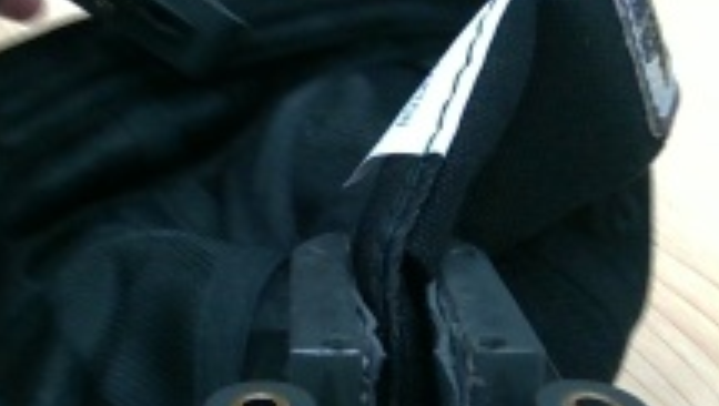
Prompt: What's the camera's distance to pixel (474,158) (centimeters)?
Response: It's about 9.2 centimeters away.

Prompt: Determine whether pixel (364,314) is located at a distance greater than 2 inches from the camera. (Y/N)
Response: Y

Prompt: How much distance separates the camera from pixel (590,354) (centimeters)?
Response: Close to 14.0 centimeters.

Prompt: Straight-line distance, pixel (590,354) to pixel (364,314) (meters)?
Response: They're about 0.071 meters apart.

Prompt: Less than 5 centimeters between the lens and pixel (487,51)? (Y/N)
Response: N

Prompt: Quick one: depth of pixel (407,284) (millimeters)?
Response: Close to 90 millimeters.

